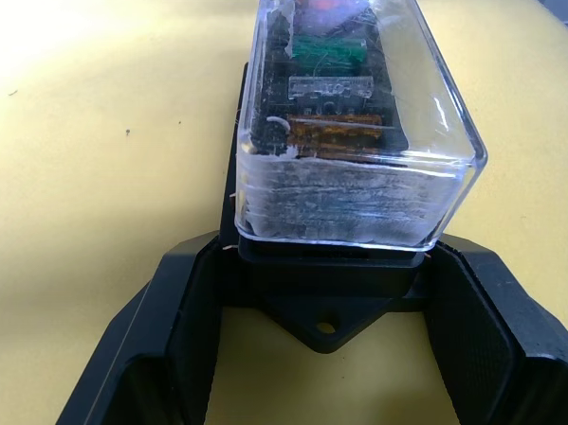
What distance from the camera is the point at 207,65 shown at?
160 millimetres

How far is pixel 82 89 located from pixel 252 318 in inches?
4.83

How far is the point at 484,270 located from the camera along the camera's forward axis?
0.07 meters

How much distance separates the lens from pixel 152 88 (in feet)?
0.49

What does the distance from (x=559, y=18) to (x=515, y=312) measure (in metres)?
0.20

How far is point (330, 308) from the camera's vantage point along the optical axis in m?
0.08

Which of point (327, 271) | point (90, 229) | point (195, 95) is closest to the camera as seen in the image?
point (327, 271)

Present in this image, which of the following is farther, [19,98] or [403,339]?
[19,98]

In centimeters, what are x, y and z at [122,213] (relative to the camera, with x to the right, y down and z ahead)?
(-4.9, 0.0, 11.2)

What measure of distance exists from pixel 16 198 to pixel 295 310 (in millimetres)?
97

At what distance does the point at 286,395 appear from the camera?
8.4 cm

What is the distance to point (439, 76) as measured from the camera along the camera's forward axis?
0.275 feet

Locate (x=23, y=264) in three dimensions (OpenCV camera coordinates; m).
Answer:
(-0.072, 0.014, 0.101)

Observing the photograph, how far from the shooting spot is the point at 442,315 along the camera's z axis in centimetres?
8.0

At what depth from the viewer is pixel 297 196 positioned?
0.07 metres

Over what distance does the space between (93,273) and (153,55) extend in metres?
0.11

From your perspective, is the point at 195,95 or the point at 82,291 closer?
the point at 82,291
